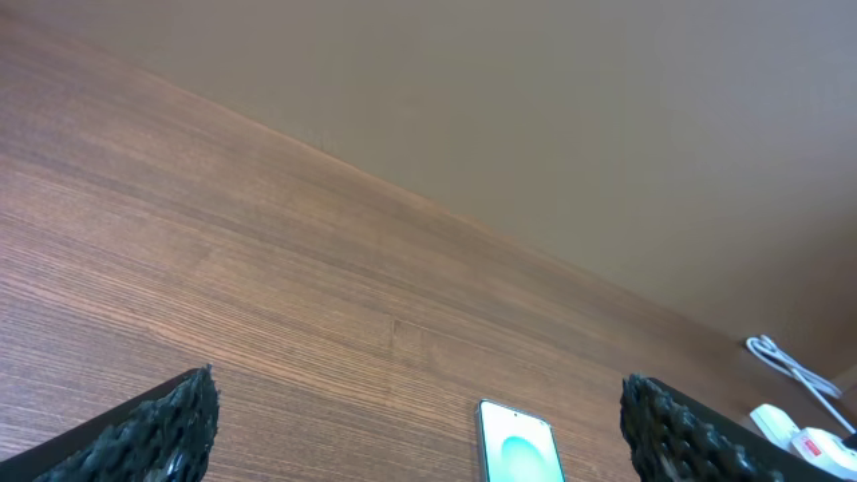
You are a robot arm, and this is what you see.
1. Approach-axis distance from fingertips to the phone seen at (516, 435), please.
16.4 cm
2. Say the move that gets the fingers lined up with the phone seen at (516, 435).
6.7 cm right, 20.9 cm down
